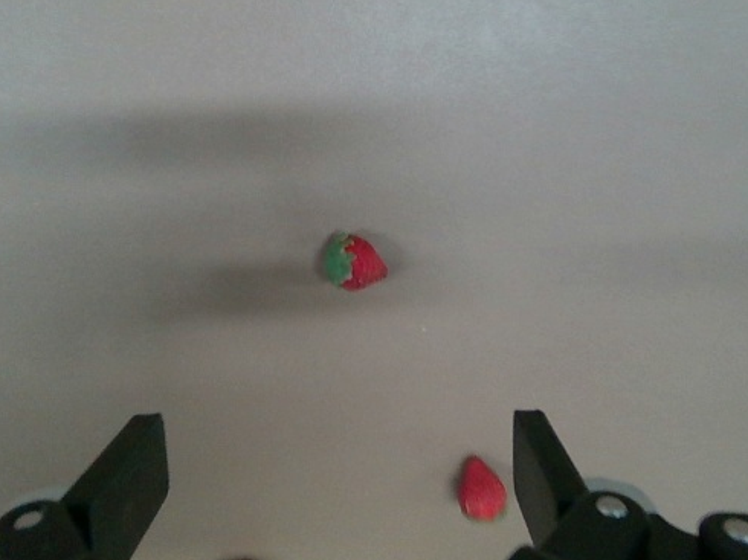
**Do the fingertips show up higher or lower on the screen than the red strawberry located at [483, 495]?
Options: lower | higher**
higher

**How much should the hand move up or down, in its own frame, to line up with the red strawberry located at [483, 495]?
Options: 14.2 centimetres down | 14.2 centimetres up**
14.2 centimetres down

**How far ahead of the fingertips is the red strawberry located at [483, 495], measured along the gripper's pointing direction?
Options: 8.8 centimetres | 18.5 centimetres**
18.5 centimetres

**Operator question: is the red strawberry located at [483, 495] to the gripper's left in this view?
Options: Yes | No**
No

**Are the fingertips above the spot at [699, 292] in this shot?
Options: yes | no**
no

